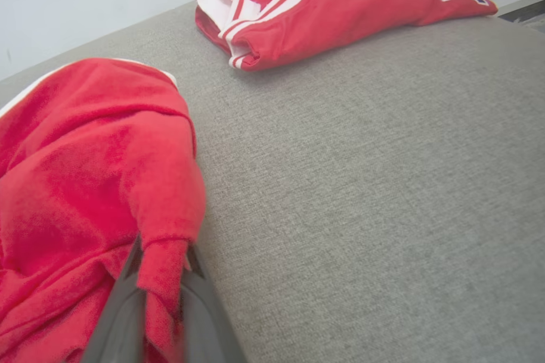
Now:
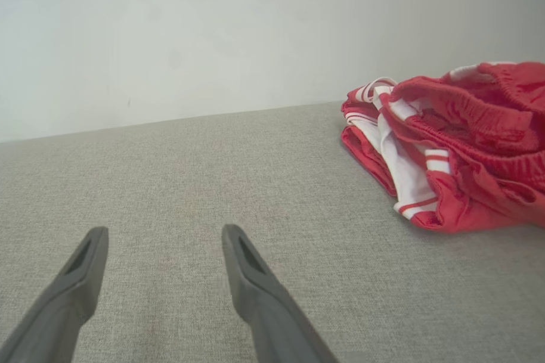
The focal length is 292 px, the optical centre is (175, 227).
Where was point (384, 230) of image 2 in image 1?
[224, 93]
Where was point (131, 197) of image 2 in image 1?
out of view
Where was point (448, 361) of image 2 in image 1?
[271, 184]
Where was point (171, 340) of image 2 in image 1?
hidden
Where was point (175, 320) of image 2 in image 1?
hidden
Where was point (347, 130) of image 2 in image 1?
[197, 12]
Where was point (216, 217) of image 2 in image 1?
hidden
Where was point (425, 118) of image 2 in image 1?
out of view
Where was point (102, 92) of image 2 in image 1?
out of view
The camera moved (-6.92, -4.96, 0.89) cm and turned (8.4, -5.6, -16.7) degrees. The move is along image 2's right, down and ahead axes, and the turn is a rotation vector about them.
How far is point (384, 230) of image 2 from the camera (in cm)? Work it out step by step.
In image 1: (224, 93)
Lens distortion: small
With the camera's turn undone = (224, 93) rotated by (-8.4, 5.6, 16.7) degrees = (280, 161)
Disparity in x = 280 - 384 = -104 px
Pixels from centre = 280 - 175 = 105 px
Depth = (focal length * move right - pixels from centre * move ahead) / disparity = (292 * (-6.92) - 105 * 0.89) / (-104) = (-2020.64 - 93.45) / (-104) = -2114.09 / (-104) = 20.3 cm
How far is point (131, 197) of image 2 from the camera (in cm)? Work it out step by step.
In image 1: out of view, so can't triangulate
Depth by eye: about 26.2 cm
